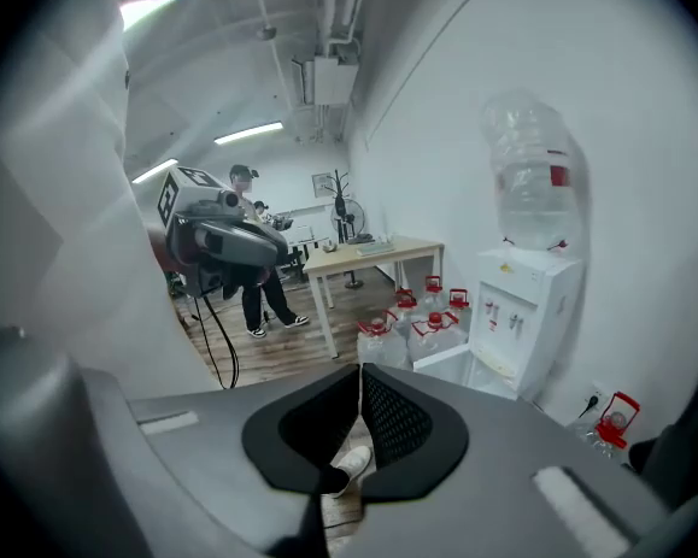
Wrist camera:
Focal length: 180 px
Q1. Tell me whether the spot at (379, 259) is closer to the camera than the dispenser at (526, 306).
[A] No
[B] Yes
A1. [A] No

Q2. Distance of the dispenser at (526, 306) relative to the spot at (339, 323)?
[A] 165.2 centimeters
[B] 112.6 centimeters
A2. [A] 165.2 centimeters

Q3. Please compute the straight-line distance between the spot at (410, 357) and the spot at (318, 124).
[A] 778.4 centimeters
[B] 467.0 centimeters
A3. [B] 467.0 centimeters

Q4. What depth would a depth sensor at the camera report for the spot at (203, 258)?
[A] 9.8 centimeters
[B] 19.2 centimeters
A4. [B] 19.2 centimeters

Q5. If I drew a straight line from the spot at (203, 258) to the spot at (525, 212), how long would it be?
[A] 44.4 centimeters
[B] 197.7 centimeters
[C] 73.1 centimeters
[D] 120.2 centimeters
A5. [C] 73.1 centimeters

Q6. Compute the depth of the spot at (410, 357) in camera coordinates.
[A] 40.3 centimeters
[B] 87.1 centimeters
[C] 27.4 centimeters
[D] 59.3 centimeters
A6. [B] 87.1 centimeters

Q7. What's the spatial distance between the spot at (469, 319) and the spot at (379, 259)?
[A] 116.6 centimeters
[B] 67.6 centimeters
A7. [B] 67.6 centimeters

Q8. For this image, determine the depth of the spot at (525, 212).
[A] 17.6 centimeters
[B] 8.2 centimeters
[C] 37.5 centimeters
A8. [C] 37.5 centimeters

